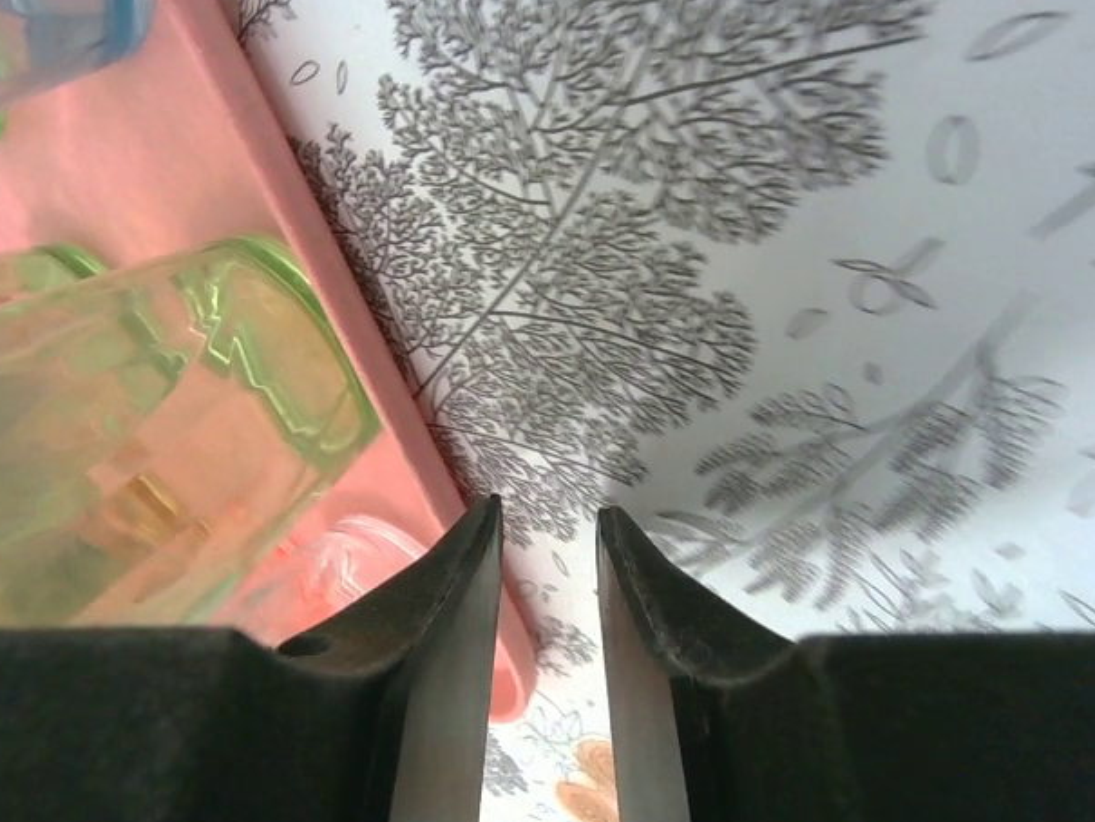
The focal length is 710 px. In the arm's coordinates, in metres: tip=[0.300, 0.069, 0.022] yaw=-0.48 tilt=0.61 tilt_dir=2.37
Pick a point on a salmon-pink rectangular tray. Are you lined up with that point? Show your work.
Salmon-pink rectangular tray: pixel (160, 156)
Where the gripper would land, going straight down: (572, 490)
Error right in the picture ≈ -0.110 m
Error up in the picture ≈ 0.053 m
Picture right, in the arm's axes = (cos(yaw), sin(yaw)) = (cos(-0.48), sin(-0.48)) = (0.887, -0.462)
Picture up, in the arm's axes = (-sin(yaw), cos(yaw)) = (0.462, 0.887)
Move = error right * picture right + error up * picture up = -0.110 * (0.887, -0.462) + 0.053 * (0.462, 0.887) = (-0.073, 0.098) m
Target = tip + move = (0.300, 0.069) + (-0.073, 0.098) = (0.227, 0.167) m
Length of the move = sqrt((-0.073)^2 + 0.098^2) = 0.122 m
Lined up (within 0.02 m)? 0.122 >= 0.02, so no
